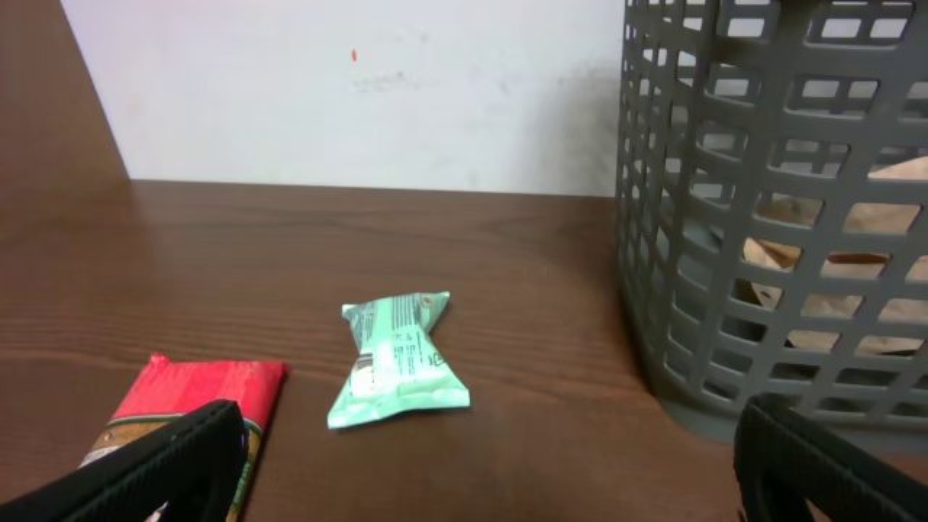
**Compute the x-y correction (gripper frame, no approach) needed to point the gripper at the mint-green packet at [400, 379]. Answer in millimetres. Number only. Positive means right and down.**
-41, 125

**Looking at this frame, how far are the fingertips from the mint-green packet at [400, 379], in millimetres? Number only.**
210

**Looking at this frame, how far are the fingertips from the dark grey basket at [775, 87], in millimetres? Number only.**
170

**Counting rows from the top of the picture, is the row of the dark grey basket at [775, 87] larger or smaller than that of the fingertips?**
smaller

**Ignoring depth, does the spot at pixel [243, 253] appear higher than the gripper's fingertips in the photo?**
yes

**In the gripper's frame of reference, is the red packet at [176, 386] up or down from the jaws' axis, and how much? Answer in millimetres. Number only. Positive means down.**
131

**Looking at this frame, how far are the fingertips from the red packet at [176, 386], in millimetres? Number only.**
278

